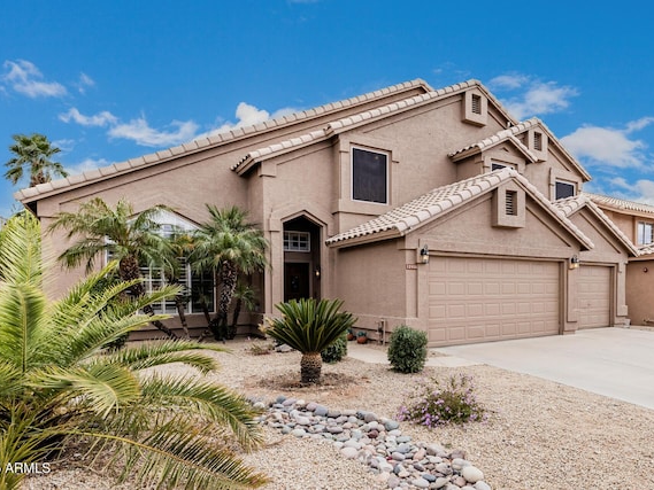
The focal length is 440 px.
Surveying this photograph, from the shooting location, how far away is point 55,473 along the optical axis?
3958 millimetres

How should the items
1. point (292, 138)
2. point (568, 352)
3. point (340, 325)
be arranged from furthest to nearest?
point (292, 138), point (568, 352), point (340, 325)

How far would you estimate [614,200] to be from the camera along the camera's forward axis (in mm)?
23742

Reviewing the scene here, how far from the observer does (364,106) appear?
17345 millimetres

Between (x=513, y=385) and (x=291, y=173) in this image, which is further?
(x=291, y=173)

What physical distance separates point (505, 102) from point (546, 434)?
53.7ft

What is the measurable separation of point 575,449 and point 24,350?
5825mm

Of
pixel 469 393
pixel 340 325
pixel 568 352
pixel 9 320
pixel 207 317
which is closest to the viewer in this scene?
pixel 9 320

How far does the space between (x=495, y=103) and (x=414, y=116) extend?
4403mm

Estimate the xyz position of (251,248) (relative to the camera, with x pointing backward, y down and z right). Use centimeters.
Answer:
(-1205, 9, -207)

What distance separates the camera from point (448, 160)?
16.3 meters

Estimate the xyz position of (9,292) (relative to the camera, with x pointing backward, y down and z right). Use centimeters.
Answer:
(-384, 41, -273)

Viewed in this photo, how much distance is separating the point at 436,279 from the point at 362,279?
2.31m

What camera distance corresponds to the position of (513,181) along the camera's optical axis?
507 inches

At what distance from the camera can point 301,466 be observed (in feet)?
14.6

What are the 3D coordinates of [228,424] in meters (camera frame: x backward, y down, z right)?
(-4.49, 1.82, -1.00)

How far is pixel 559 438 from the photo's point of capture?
536 centimetres

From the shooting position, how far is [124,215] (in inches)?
433

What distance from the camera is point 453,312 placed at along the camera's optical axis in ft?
39.7

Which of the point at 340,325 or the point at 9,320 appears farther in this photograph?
the point at 340,325

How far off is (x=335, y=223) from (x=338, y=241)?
2.83ft

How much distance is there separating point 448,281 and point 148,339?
29.1 feet

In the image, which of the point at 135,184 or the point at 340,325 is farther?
the point at 135,184
